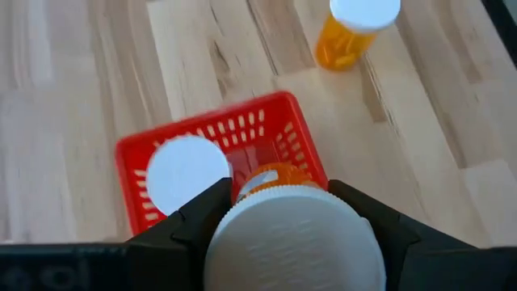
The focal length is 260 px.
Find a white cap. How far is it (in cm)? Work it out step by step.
Pixel: (293, 242)
Edges: (212, 238), (375, 238)
Apparent span = 375 - 212 = 163 px
Real span ~ 4.0 cm
Distance from the camera = focal length * real span / apparent span = 260 * 4.0 / 163 = 6.4 cm
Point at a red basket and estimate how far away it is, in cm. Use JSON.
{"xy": [257, 129], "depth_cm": 19.3}
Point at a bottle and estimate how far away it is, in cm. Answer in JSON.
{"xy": [359, 17], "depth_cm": 17.2}
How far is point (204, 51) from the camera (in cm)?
23.1
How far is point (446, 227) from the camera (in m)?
0.209
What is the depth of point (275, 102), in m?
0.166
